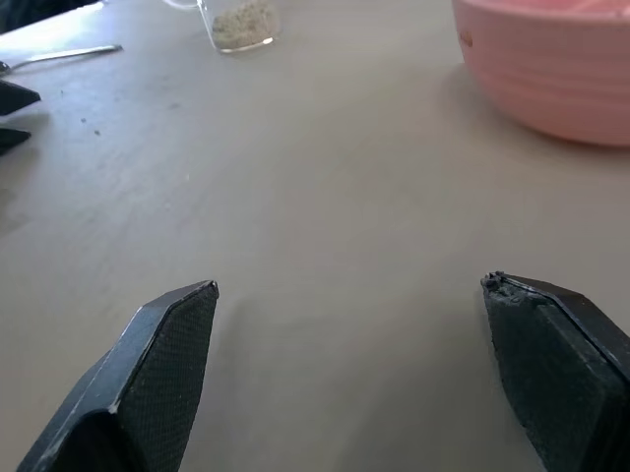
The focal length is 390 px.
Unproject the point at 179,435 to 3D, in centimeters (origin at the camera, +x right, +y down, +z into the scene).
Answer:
(-2.5, 3.8, 7.4)

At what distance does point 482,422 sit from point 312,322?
0.050 meters

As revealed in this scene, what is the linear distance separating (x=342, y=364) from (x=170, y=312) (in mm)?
49

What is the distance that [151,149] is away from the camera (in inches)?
8.63

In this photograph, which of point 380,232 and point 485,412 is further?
point 380,232

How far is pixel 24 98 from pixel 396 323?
1.081 ft

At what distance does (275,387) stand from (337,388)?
0.016 metres

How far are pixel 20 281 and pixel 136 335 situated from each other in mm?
119

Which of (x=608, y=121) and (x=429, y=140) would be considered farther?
(x=429, y=140)

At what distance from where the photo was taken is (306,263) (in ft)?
0.434

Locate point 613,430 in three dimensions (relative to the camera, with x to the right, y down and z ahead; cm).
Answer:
(4.7, 3.0, 5.9)

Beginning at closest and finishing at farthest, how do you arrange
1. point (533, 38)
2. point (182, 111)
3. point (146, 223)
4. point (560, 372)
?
point (560, 372) → point (533, 38) → point (146, 223) → point (182, 111)

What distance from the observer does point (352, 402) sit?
0.314 feet

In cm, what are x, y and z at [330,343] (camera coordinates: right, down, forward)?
(0.6, 3.0, 10.9)

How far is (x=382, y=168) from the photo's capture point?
0.533ft

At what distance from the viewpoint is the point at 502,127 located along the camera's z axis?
167 mm

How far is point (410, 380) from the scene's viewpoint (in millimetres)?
97

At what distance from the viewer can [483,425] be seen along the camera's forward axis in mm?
85

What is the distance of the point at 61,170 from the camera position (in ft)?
0.730

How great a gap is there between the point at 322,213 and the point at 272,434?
8.1cm

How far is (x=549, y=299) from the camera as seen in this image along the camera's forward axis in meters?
0.075

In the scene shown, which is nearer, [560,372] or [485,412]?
[560,372]

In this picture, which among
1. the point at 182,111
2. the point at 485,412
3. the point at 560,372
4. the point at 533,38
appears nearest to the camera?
the point at 560,372
